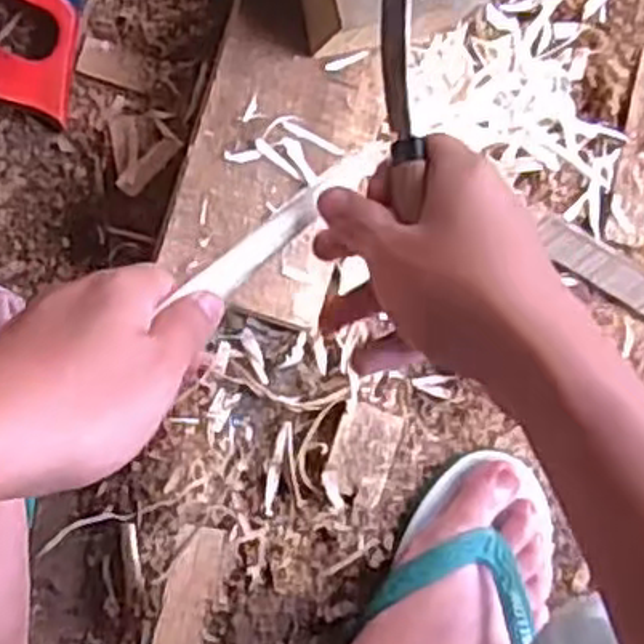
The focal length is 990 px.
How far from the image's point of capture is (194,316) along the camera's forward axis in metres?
0.384

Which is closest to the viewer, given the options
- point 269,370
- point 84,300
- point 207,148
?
point 84,300

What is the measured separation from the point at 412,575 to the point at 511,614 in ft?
0.199

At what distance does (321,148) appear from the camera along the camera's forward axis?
0.549 metres

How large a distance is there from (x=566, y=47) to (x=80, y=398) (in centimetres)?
43.3

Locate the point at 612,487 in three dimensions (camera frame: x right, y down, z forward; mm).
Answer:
(90, 51, 320)

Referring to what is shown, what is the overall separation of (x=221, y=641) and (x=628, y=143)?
38.5cm

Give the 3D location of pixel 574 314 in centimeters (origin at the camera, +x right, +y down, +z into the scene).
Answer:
(8.7, -0.3, 34.8)

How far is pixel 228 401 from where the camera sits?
1.933 ft

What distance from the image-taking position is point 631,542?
316mm

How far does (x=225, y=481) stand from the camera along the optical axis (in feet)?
1.933

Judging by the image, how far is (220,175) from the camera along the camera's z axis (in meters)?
0.540

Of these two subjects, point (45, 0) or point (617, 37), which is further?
point (617, 37)

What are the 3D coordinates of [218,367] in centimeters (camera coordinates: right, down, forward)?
(-6.1, 2.7, 58.6)

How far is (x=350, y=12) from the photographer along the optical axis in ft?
1.622

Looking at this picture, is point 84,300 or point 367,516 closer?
point 84,300

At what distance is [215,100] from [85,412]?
27.4 centimetres

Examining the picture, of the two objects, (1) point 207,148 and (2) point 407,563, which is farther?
(2) point 407,563

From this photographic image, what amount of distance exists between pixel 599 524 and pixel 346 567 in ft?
1.009

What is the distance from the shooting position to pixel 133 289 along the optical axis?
0.359 metres

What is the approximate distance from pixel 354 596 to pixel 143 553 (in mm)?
135

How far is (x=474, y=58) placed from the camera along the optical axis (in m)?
0.606

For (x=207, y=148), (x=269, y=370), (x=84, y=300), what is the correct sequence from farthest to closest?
(x=269, y=370) → (x=207, y=148) → (x=84, y=300)
